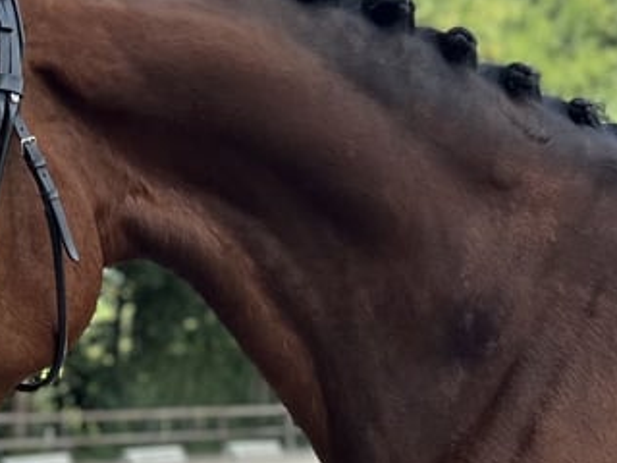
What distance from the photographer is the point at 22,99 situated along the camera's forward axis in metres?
2.25

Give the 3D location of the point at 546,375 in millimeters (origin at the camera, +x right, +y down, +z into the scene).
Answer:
(404, 244, 2240)

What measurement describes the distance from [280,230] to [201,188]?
0.54ft

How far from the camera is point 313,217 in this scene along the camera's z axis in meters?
2.39

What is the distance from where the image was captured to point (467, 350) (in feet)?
7.52

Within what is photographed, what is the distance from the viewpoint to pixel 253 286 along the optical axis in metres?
2.41

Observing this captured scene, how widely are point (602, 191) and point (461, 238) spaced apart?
0.92 feet

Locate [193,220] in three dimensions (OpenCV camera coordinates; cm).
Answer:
(-21, -2, 241)

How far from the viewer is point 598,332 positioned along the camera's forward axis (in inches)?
89.2

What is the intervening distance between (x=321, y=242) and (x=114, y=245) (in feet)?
1.23

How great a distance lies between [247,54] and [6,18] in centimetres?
43

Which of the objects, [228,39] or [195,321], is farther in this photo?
[195,321]

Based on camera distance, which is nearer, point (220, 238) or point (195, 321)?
point (220, 238)

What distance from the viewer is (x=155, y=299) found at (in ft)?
98.4

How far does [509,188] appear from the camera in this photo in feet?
7.92

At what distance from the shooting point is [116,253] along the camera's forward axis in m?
2.43

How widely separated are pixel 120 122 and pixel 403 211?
21.0 inches

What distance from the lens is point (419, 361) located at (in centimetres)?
230

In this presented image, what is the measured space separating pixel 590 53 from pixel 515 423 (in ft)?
104

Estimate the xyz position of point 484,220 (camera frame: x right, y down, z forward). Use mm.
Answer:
(316, -18, 2385)
